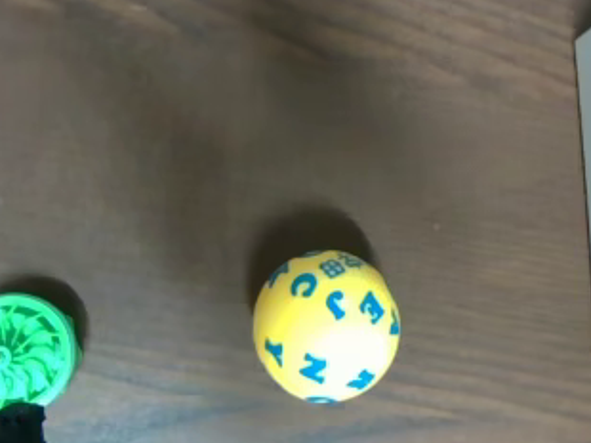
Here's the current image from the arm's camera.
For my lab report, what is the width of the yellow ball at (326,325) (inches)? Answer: 2.4 in
